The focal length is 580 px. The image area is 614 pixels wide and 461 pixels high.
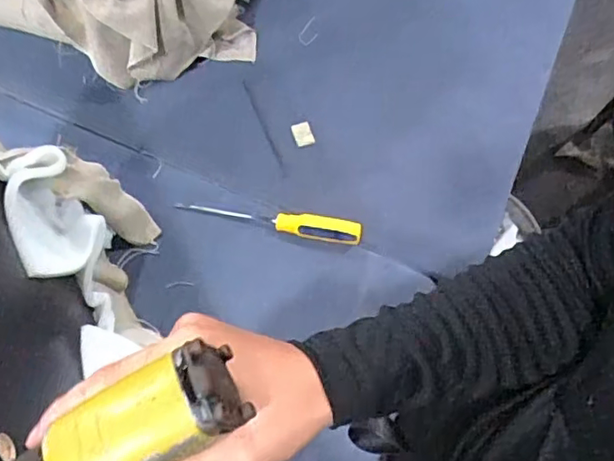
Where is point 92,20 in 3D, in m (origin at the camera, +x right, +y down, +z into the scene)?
(-0.284, -0.277, 0.745)

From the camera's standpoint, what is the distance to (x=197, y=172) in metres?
0.793

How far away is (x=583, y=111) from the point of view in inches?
70.24

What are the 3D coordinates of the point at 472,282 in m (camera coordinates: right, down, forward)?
(0.115, 0.036, 0.411)

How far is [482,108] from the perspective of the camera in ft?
3.488

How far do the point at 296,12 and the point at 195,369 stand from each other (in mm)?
775

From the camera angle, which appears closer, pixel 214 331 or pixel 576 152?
pixel 214 331

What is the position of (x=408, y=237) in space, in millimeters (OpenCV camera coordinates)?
(134, 9, 773)

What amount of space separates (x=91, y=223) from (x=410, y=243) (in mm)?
404

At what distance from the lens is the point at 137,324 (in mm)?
716

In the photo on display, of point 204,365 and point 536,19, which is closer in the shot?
point 204,365

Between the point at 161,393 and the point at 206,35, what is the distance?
661 mm

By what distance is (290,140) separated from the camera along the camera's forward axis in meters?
0.810

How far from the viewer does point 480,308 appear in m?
0.396

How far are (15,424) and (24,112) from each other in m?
0.500

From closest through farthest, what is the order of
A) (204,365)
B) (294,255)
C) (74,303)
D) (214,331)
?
(204,365) < (214,331) < (74,303) < (294,255)

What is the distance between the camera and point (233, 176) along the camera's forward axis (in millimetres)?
793

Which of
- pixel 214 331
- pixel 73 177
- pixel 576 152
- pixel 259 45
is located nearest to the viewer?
pixel 214 331

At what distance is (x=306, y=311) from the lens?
2.412 ft

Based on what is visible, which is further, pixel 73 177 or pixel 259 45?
pixel 259 45

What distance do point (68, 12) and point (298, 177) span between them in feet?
1.242

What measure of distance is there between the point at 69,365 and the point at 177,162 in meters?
0.331

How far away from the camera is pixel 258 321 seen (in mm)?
734
